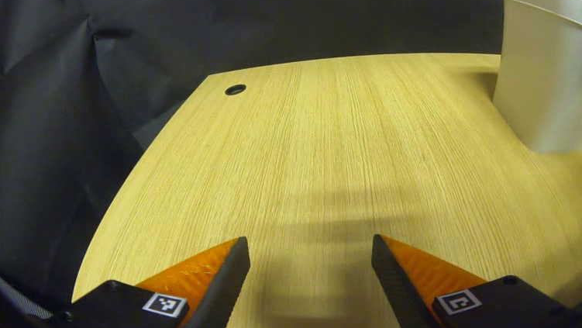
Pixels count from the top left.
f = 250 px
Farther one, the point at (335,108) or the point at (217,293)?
the point at (335,108)
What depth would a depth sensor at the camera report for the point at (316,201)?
263 millimetres
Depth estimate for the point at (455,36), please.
424 millimetres
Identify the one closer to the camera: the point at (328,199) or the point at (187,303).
the point at (187,303)
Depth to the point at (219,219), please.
271 millimetres
